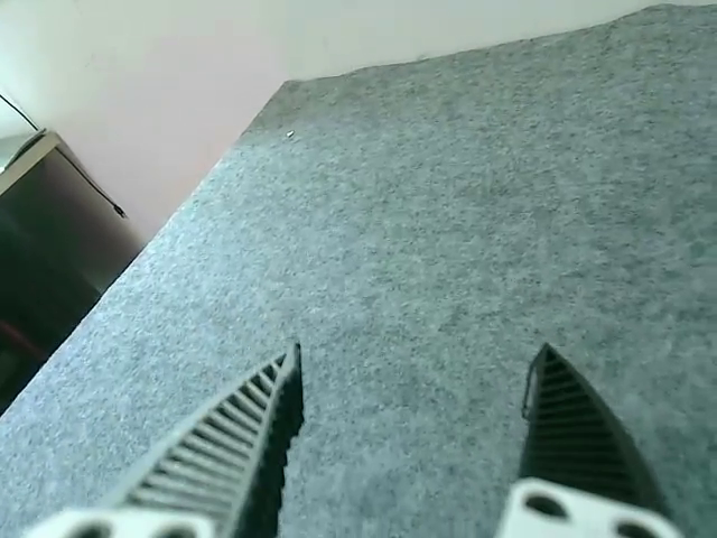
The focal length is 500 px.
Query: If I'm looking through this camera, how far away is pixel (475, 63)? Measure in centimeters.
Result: approx. 43.5 centimetres
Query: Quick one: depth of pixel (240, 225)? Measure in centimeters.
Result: approx. 40.9 centimetres
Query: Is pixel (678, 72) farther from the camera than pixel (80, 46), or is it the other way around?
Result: pixel (80, 46)
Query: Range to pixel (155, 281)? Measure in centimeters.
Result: approx. 40.3 centimetres
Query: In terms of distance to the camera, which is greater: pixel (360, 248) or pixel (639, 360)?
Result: pixel (360, 248)
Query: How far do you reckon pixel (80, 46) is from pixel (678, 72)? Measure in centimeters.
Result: approx. 68.0 centimetres
